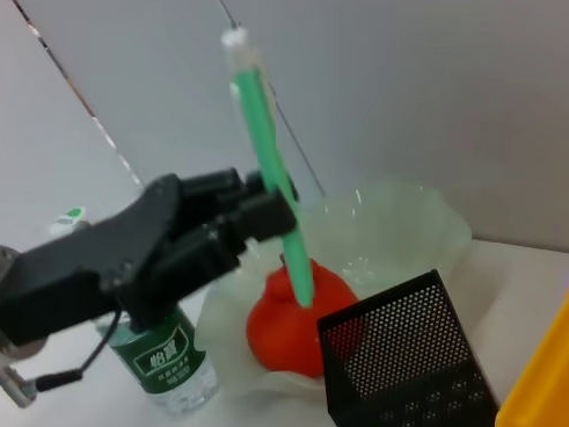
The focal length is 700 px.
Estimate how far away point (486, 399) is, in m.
0.320
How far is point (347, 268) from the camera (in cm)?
58.9
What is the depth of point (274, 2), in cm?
54.3
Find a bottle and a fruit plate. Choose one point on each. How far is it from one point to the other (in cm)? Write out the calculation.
Bottle: pixel (176, 374), depth ~ 52.5 cm
Fruit plate: pixel (383, 234), depth ~ 57.3 cm
Gap in the image plane ~ 19.0 cm
Depth gap = 57.3 - 52.5 = 4.8 cm
Total distance = sqrt(gap in the image plane**2 + depth gap**2) = sqrt(19.0**2 + 4.8**2) = 19.6 cm
